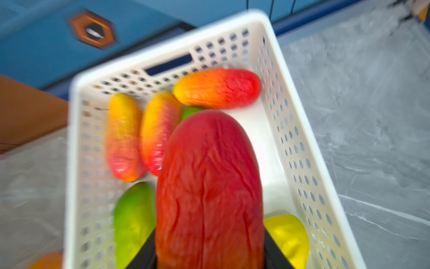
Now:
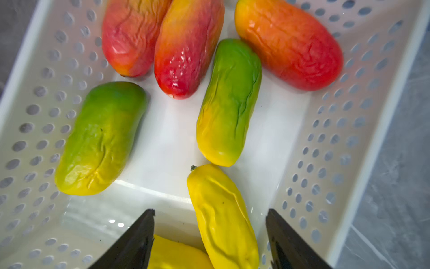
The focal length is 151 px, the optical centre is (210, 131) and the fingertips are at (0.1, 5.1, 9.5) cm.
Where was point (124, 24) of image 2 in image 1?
[118, 151]
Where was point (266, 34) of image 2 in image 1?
[200, 96]
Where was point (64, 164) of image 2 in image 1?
out of view
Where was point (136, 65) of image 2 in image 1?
[138, 169]
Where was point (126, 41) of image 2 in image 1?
[124, 160]
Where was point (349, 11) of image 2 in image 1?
[238, 48]
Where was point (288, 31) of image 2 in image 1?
[210, 86]
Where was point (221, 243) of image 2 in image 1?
out of view
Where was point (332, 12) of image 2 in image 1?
[230, 54]
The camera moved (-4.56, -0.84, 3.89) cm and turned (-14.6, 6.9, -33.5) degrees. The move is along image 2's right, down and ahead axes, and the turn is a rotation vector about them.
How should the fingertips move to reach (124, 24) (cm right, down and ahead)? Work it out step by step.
Same point in image 1: (118, 151)
Lens distortion: small, but non-square pixels can throw off triangulation
Depth by eye ≈ 13.8 cm
Right of the camera ≈ -7.9 cm
Down from the camera ≈ -9.1 cm
Offset = (right, down, depth) − fingertips = (-7.9, -9.1, 13.8) − (0.1, 5.1, 9.5) = (-8.0, -14.2, 4.3) cm
Between the fingers? no
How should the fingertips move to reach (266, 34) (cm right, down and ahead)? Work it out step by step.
Same point in image 1: (200, 96)
Lens distortion: small
Without the rotation = (200, 96) rotated by (14.6, -6.9, 33.5) degrees = (216, 49)
Disparity in x = 216 − 266 = -50 px
Pixels from centre = 216 − 210 = 6 px
Depth = (focal length × move right − pixels from centre × move ahead) ÷ disparity = (151 × (-4.56) − 6 × 3.89) ÷ (-50) = (-688.56 − 23.34) ÷ (-50) = -711.9 ÷ (-50) = 14.2 cm
Right of the camera ≈ 5.3 cm
Down from the camera ≈ -8.5 cm
Offset = (right, down, depth) − fingertips = (5.3, -8.5, 14.2) − (0.1, 5.1, 9.5) = (5.2, -13.6, 4.7) cm
Between the fingers? no
